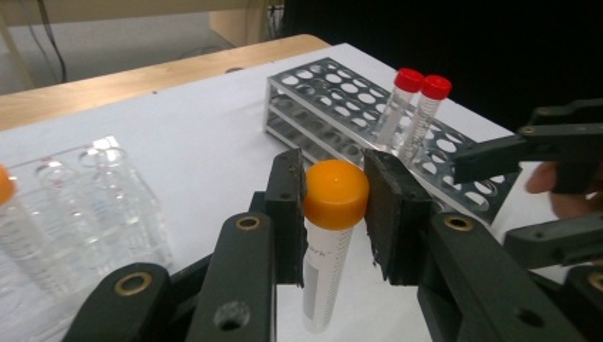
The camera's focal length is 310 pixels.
- Splitting the image with a vertical line between the orange-capped tube @ x=336, y=198 and the red cap @ x=435, y=89, is the red cap @ x=435, y=89 in the right or left part?
= right
- For the quickest grab of the red cap @ x=435, y=89, should the gripper parked at the left or right edge of the picture be used?
= right
- Does the orange-capped tube @ x=336, y=198 fail to be farther from the camera than the red cap @ x=435, y=89?
= yes
- To touch the orange-capped tube @ x=336, y=198, would the camera have to travel farther than the red cap @ x=435, y=89 is from it?
= no
- If the robot must leave behind whichever item appears nearer the bottom of the photo, which of the orange-capped tube @ x=336, y=198 or the red cap @ x=435, y=89 does it take?
= the red cap
